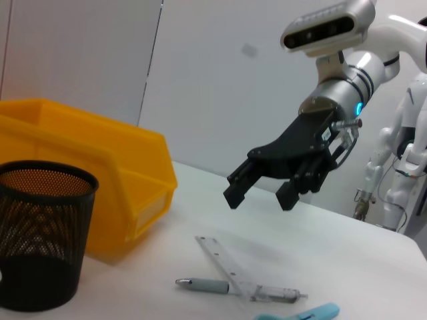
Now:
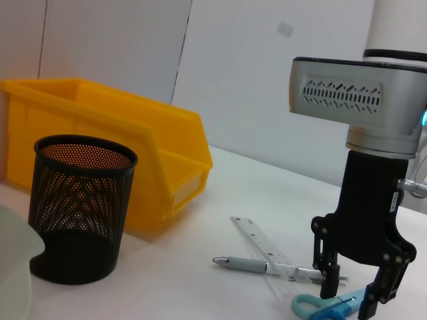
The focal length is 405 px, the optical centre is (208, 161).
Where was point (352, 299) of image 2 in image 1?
[311, 316]
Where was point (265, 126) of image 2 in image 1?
[232, 144]
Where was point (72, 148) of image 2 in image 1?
[32, 173]
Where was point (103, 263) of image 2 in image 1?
[64, 289]
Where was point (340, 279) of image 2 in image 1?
[300, 296]
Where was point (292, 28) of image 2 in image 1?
[255, 50]
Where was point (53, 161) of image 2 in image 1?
[11, 189]
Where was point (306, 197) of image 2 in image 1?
[270, 213]
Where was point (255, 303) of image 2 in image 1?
out of view
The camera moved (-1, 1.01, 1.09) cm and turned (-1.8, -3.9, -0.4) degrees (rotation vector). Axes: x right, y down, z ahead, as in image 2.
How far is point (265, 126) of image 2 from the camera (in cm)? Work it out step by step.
Same point in image 1: (232, 144)
Lens distortion: small
With the camera's turn undone = (232, 144) rotated by (1.8, 3.9, 0.4) degrees = (260, 131)
Disparity in x = 260 − 265 = -5 px, too small to triangulate
Depth by eye ≈ 83.6 cm
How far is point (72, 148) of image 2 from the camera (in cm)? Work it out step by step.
Same point in image 1: (32, 173)
Lens distortion: small
With the camera's turn undone = (32, 173) rotated by (1.8, 3.9, 0.4) degrees = (64, 159)
Disparity in y = 159 − 148 = 11 px
Pixels from centre = 159 − 161 = -2 px
Depth = (focal length × move down − pixels from centre × move ahead) ÷ disparity = (405 × 1.01 − (-2) × 1.09) ÷ 11 = (409.05 − (-2.18)) ÷ 11 = 411.23 ÷ 11 = 37.4 cm
